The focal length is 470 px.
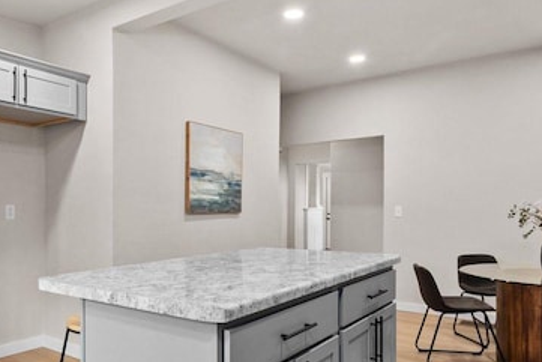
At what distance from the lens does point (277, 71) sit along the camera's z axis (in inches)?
218

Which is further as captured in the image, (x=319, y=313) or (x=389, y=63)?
(x=389, y=63)

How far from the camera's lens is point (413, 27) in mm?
4351

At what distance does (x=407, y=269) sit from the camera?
5635 millimetres

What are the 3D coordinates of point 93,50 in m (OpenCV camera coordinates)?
(-1.39, -1.01, 3.64)

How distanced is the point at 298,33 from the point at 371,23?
64 centimetres

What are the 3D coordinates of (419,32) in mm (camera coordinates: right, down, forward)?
(1313, -1323, 4469)

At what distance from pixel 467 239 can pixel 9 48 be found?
4813 millimetres

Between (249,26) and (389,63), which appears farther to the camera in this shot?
(389,63)

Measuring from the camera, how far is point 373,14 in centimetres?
400

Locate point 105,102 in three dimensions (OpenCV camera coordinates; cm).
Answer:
(-126, -59, 353)

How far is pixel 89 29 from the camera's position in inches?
145

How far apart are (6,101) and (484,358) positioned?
412 centimetres

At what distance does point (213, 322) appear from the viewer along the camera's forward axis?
1.29 m

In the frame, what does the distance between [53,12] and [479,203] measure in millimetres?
4502

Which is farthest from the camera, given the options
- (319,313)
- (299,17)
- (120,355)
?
(299,17)

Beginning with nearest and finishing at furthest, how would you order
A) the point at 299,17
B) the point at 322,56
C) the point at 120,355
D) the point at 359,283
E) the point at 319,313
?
the point at 120,355 < the point at 319,313 < the point at 359,283 < the point at 299,17 < the point at 322,56

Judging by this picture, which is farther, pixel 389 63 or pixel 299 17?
pixel 389 63

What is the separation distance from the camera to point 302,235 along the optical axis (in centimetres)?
835

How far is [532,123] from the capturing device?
4999mm

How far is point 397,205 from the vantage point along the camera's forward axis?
5722 mm

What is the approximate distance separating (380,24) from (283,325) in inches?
132

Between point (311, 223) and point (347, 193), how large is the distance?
221 cm
